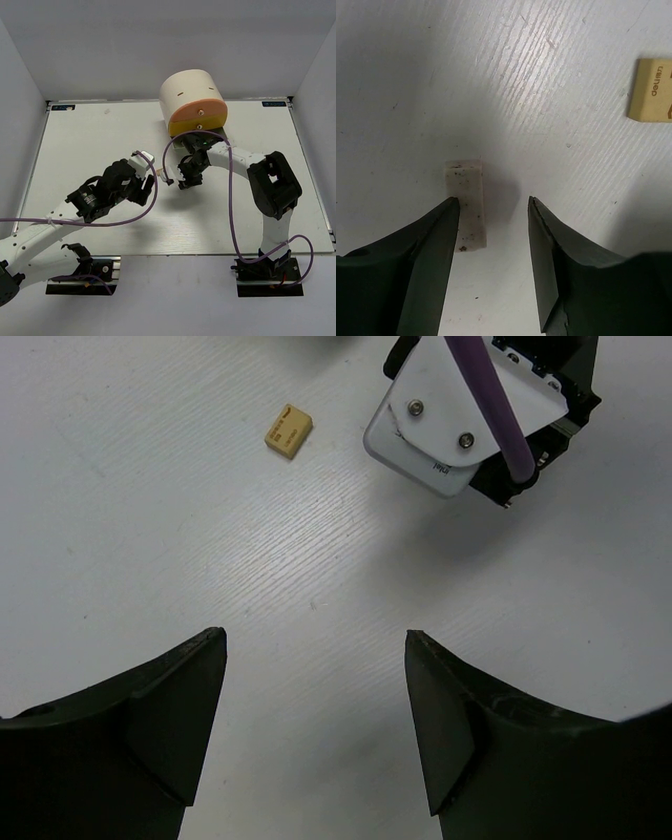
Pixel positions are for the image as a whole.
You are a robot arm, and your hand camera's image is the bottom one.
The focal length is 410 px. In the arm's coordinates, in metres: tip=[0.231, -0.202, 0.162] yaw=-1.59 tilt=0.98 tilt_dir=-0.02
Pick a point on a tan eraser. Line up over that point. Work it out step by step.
Tan eraser: at (289, 429)
Spot straight below the gripper: (324, 635)
Error right in the picture ≈ -0.026 m
Error up in the picture ≈ 0.149 m
Picture right, in the arm's axes = (cos(yaw), sin(yaw)) = (cos(-1.59), sin(-1.59)) = (-0.019, -1.000)
Picture up, in the arm's axes = (-sin(yaw), cos(yaw)) = (1.000, -0.019)
Move = error right * picture right + error up * picture up = -0.026 * (-0.019, -1.000) + 0.149 * (1.000, -0.019) = (0.149, 0.023) m
New position = tip + move = (0.231, -0.202) + (0.149, 0.023) = (0.380, -0.179) m
Distance to move = sqrt(0.149^2 + 0.023^2) = 0.151 m
Lined up already (within 0.02 m)? 0.151 >= 0.02, so no
